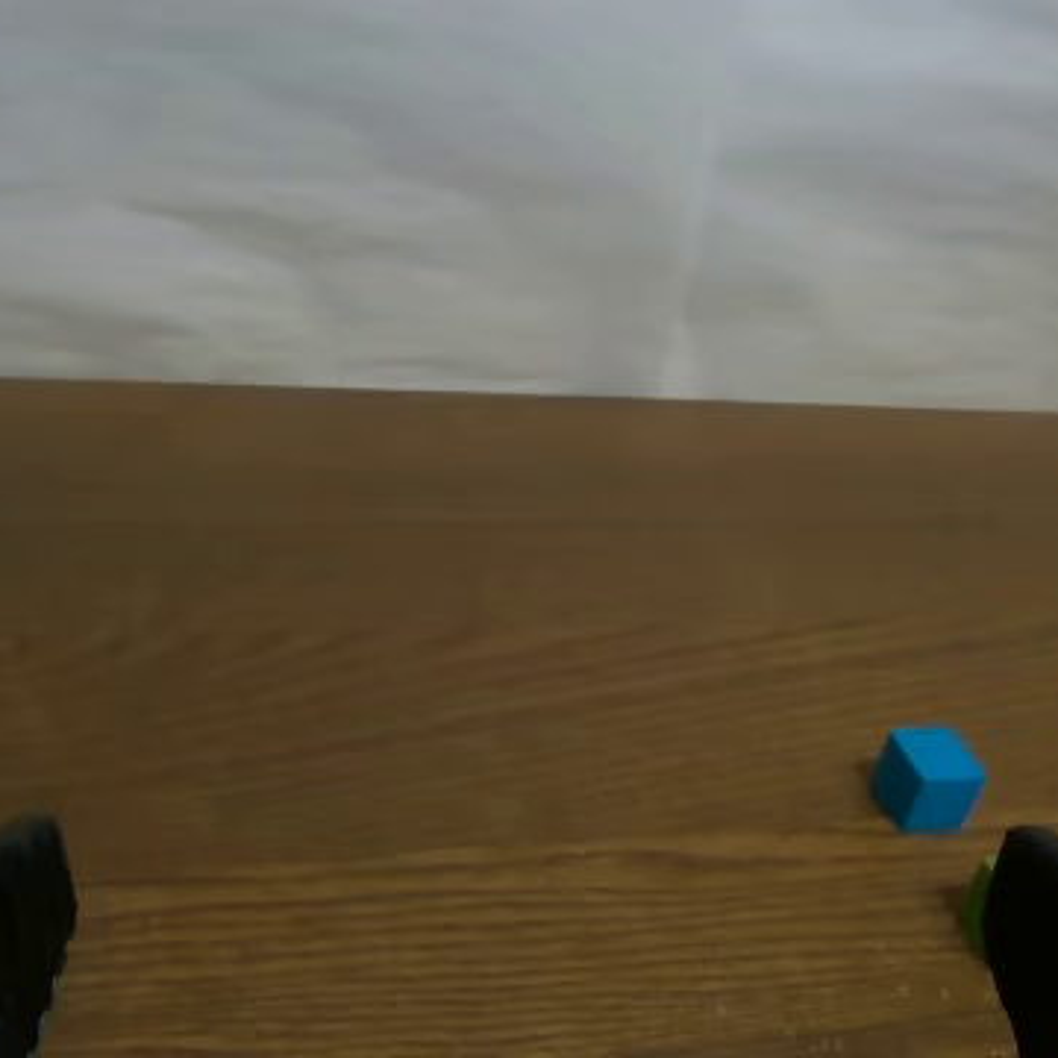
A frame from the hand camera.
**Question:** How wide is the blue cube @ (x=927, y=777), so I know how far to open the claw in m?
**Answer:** 0.039

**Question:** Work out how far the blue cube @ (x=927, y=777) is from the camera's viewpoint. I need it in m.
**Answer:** 0.338

